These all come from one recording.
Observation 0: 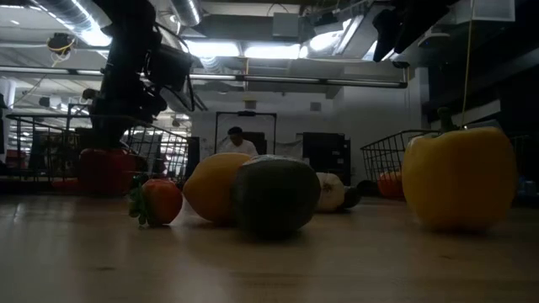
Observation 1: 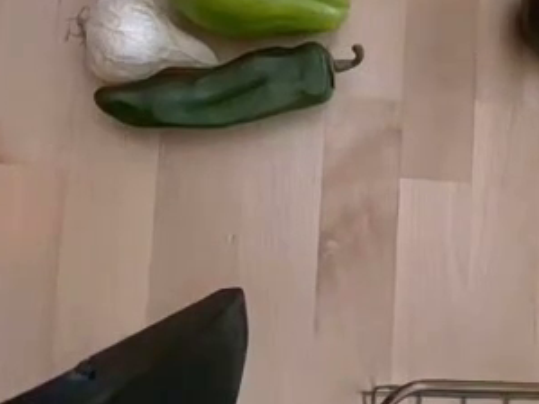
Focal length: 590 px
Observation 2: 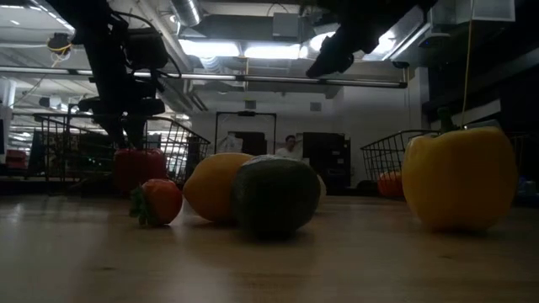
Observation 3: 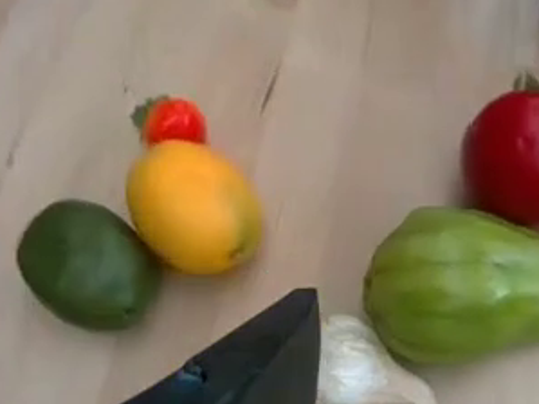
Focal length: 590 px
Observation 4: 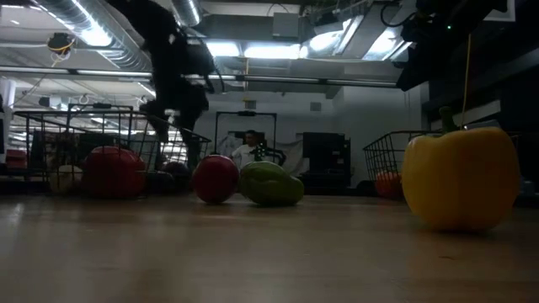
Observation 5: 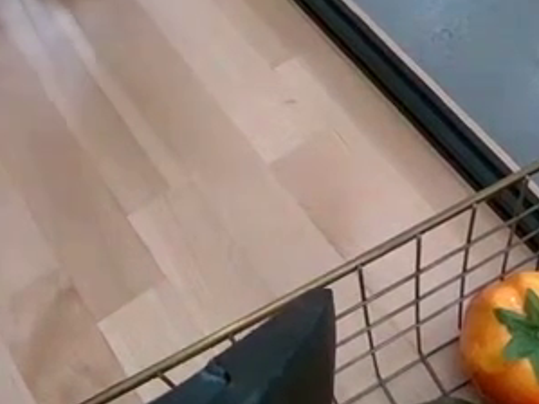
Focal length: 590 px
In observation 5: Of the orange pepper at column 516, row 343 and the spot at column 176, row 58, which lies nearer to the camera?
The orange pepper at column 516, row 343 is nearer the lens.
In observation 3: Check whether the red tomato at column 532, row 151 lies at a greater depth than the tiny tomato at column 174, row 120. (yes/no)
no
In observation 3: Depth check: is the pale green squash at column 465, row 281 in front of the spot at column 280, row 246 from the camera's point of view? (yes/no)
yes
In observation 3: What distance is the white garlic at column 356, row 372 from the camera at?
About 23.9 cm.
